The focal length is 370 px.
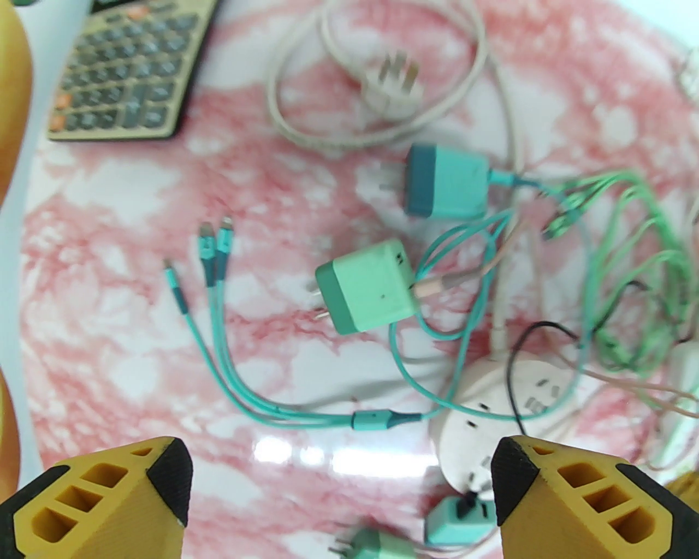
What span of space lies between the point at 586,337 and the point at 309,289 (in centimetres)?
20.0

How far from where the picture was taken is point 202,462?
232 mm

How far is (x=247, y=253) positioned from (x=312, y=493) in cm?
17.3

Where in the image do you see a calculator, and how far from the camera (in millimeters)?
[126,71], 199 millimeters

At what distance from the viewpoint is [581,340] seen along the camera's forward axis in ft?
0.716

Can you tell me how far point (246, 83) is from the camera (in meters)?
0.218

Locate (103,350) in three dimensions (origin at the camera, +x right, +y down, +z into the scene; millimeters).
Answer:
(-177, 52, 231)

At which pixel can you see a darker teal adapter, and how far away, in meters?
[446, 180], 0.190 meters

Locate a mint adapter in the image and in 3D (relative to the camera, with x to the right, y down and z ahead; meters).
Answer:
[369, 287], at (0.016, 0.003, 0.191)

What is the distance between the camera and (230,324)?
8.90 inches

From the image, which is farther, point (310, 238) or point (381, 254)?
point (310, 238)

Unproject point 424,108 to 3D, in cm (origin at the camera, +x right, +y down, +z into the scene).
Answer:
(5.5, -11.1, 21.4)

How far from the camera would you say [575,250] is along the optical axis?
21.5cm

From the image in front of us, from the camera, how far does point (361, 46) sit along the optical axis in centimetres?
21.3

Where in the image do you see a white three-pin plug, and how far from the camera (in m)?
[390,87], 0.189 m

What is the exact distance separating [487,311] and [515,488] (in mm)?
156

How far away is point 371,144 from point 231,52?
0.412 ft

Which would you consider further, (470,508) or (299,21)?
(299,21)

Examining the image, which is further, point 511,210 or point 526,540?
point 511,210

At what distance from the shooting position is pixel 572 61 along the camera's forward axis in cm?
20.6

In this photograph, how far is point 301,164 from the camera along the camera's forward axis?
22.0cm
